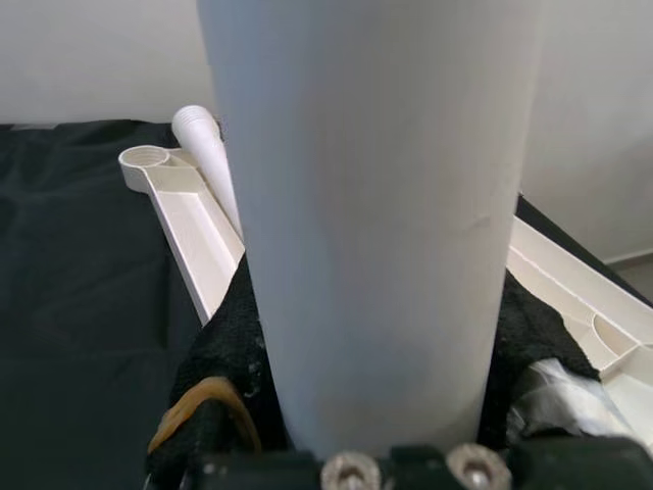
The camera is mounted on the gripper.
extra camera distance the surface at column 38, row 149 compared to the surface at column 41, row 205: 3.0 inches
the surface at column 41, row 205 distance from the surface at column 38, row 149: 4.7 inches
the surface at column 563, row 350 camera distance: 2.5 inches
depth of the surface at column 191, row 241: 14.9 inches
depth of the surface at column 204, row 153: 17.7 inches
Euclidean distance the surface at column 563, row 350 to the surface at column 61, row 129: 24.5 inches
the surface at column 165, row 287 camera depth: 13.8 inches
the surface at column 61, row 129 z-depth: 20.8 inches
